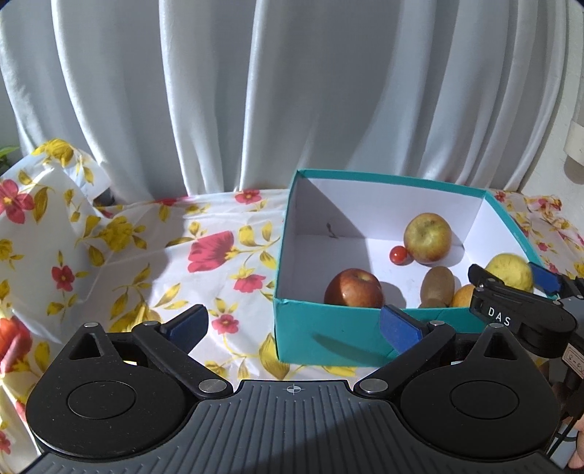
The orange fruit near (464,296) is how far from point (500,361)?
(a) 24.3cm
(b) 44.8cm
(a)
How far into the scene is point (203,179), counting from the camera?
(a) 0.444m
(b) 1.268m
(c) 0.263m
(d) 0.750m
(a)
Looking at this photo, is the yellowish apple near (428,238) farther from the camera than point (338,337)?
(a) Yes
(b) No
(a)
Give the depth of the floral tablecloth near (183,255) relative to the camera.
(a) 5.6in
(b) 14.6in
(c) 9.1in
(b)
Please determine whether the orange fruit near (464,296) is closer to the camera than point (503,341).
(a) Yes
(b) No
(b)
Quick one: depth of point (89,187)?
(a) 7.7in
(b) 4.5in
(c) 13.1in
(c)
